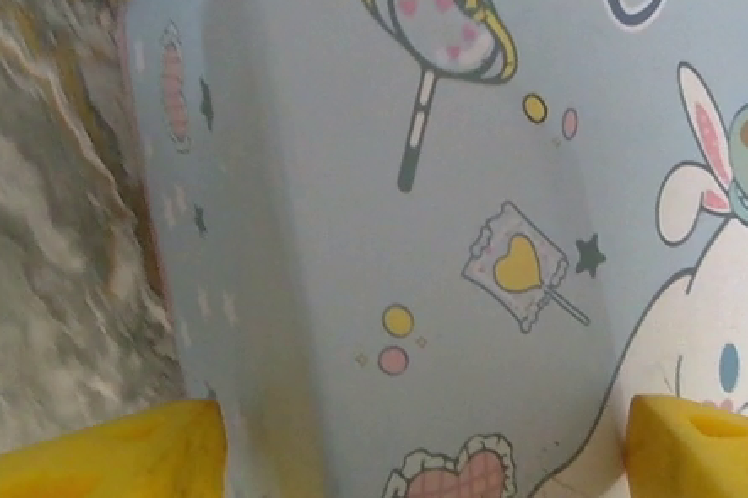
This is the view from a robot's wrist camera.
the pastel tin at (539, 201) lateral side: Right.
